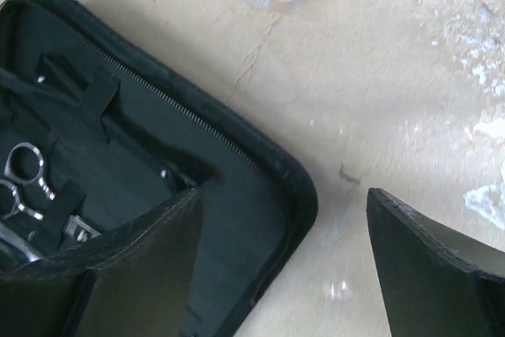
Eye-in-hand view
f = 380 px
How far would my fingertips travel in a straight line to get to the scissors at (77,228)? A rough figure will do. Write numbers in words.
sixteen centimetres
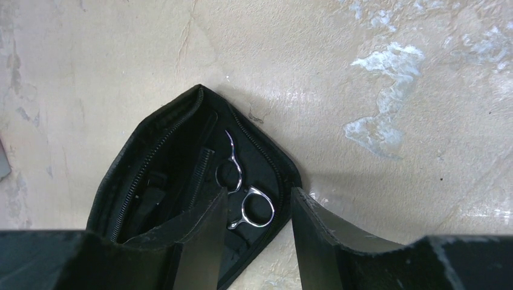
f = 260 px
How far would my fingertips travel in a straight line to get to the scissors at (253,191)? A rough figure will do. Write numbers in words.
three centimetres
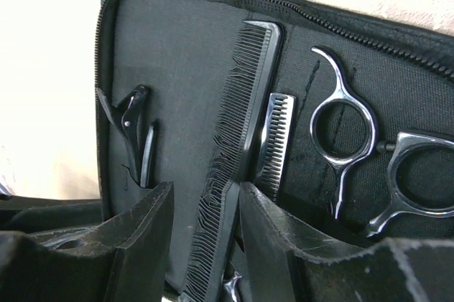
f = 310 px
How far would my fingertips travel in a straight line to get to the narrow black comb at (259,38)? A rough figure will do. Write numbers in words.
seven centimetres
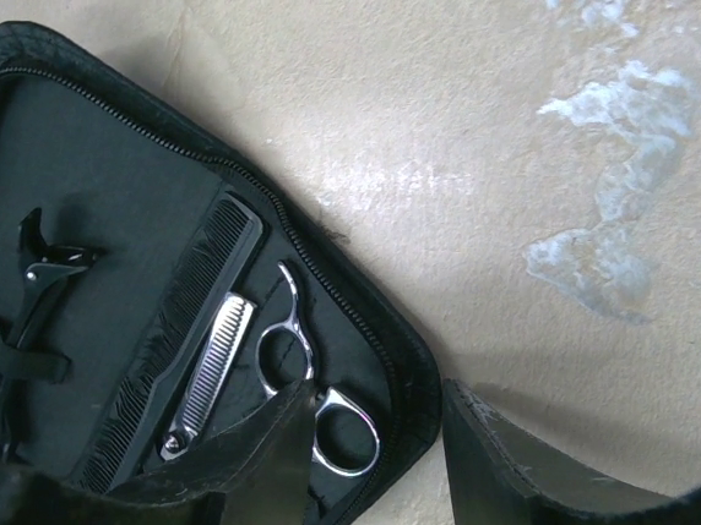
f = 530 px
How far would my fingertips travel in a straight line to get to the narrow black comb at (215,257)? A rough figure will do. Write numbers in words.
eight centimetres
